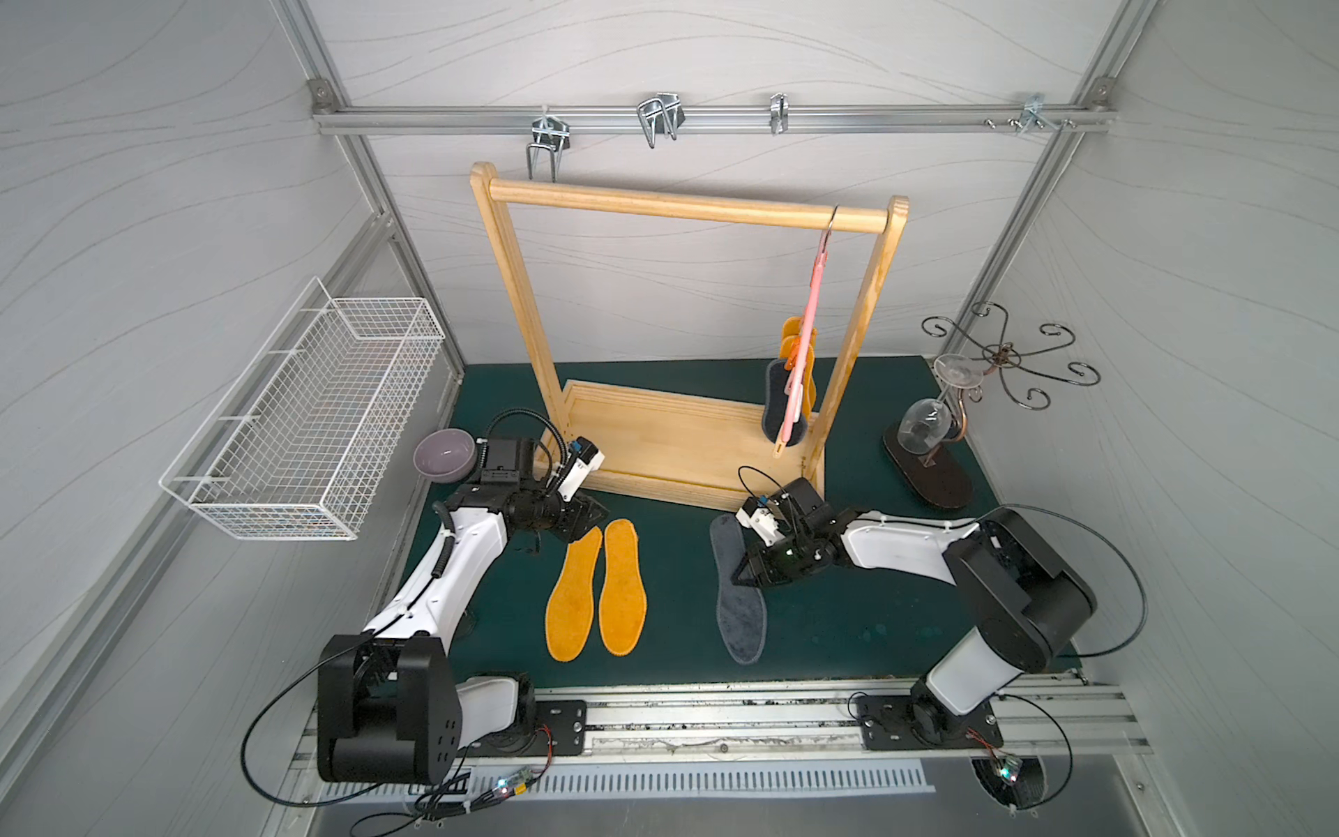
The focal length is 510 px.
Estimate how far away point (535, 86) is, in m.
0.805
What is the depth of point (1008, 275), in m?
1.048
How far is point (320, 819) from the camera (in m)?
0.693
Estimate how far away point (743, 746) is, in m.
0.744
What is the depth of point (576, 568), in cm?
90.7
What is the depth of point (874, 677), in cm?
80.2
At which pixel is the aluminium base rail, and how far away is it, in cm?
(766, 727), 76.6 cm
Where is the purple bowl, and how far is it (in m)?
(443, 456), 1.025 m
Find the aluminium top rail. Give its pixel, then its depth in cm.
(335, 113), 78.5 cm
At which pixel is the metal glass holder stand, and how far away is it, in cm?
(942, 476), 102.6 cm
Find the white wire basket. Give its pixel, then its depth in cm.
(340, 415), 72.6 cm
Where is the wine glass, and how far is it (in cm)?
(924, 427), 87.0 cm
